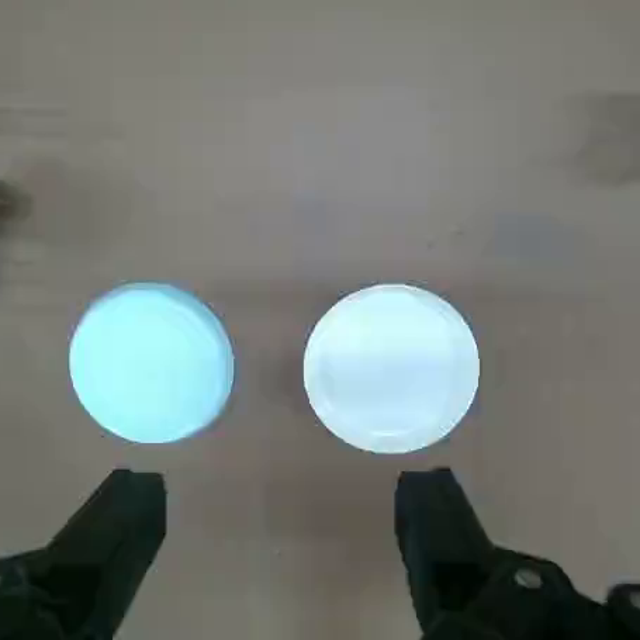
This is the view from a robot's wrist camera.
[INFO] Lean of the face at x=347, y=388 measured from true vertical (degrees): 83
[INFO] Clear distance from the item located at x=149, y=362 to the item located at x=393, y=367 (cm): 8
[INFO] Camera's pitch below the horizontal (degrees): 79
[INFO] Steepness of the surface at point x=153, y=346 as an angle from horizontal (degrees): 8
